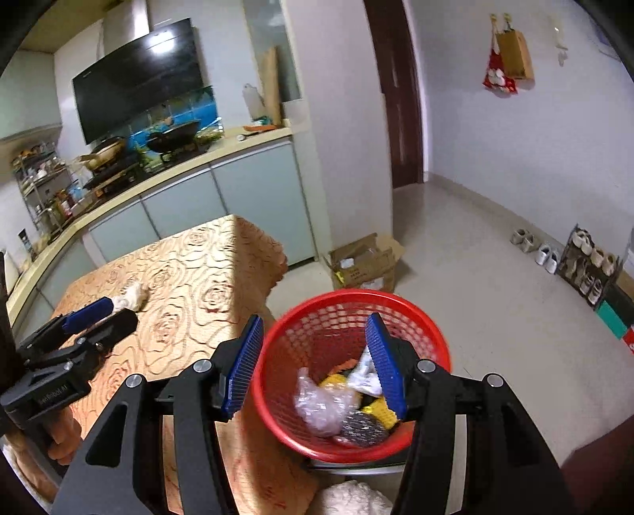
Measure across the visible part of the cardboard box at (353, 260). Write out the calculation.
Physical size ≈ 31.0 cm
Opposite edges: (326, 259), (395, 263)
Size in pixels = √((395 − 326)² + (263 − 259)²) = 69 px
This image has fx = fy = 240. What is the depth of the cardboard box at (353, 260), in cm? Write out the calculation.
Distance = focal length × physical size ÷ size in pixels = 240 × 31.0 ÷ 69 = 107.8 cm
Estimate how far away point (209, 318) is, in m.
0.302
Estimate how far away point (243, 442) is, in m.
0.170
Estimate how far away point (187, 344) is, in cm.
27.2
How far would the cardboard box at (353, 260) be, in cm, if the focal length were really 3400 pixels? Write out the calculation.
Distance = focal length × physical size ÷ size in pixels = 3400 × 31.0 ÷ 69 = 1527.5 cm
